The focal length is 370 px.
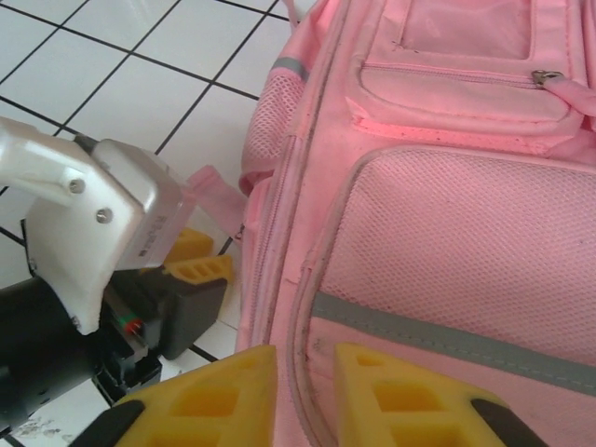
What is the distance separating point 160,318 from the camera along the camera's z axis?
178 millimetres

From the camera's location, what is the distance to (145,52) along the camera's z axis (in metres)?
0.360

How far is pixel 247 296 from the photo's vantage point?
199 millimetres

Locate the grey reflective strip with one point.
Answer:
(438, 340)

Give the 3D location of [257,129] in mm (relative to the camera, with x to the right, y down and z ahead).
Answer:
(-26, -63, 238)

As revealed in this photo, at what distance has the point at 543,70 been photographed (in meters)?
0.178

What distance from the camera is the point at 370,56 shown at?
7.87 inches

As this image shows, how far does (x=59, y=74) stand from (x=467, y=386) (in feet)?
1.425

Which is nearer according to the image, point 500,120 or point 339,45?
point 500,120

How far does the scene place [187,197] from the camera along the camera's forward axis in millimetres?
152

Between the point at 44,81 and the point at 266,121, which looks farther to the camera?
the point at 44,81

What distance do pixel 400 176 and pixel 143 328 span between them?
134 millimetres

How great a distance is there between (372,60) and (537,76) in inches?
3.15

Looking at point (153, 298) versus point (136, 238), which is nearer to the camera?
point (136, 238)

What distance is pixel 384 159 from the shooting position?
0.527ft

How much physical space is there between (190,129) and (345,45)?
15.6 centimetres

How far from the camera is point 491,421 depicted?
0.056 meters

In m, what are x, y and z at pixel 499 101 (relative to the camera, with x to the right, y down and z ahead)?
(0.092, -0.058, 0.166)
